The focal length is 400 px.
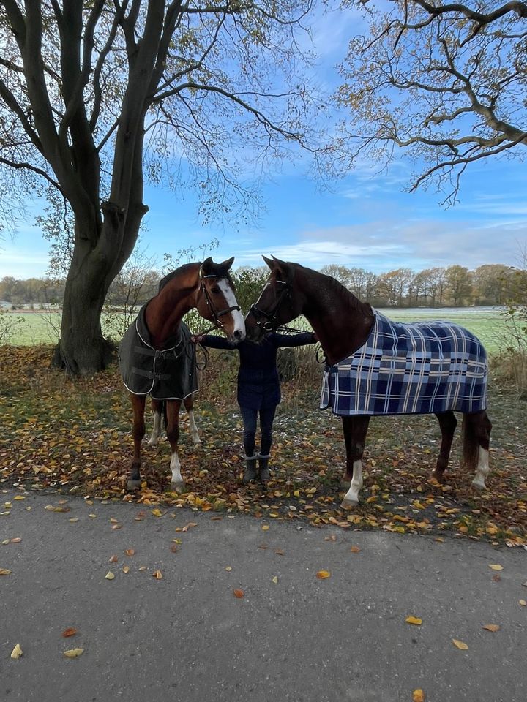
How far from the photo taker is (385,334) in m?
3.69

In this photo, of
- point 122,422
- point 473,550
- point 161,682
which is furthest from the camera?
point 122,422

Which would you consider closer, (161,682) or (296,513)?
(161,682)

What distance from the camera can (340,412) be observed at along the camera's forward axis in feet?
11.9

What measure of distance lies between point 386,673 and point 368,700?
19cm

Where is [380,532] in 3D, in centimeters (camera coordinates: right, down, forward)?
(100, 155, 339)

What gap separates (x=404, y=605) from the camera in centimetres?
252

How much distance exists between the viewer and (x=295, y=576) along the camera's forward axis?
2.81 metres

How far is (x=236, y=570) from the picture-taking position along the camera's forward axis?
2859 millimetres

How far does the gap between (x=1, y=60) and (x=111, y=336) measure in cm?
754

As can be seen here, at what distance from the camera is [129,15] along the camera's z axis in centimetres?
948

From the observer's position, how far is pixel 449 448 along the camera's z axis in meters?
4.40

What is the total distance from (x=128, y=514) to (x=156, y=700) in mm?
1939

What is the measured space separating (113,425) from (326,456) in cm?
352

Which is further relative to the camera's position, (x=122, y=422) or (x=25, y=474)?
(x=122, y=422)

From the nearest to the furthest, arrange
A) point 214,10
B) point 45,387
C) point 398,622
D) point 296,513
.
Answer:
point 398,622 → point 296,513 → point 45,387 → point 214,10

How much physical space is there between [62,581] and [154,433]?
2668 millimetres

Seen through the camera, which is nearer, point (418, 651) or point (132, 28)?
point (418, 651)

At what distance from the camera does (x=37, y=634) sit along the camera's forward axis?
226 centimetres

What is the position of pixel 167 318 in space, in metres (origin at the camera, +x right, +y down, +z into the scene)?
(-0.94, -0.32, 3.90)

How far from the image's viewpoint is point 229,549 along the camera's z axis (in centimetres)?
312

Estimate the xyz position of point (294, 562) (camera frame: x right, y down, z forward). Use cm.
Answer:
(23, 158, 296)

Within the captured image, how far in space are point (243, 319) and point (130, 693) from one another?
8.15 feet
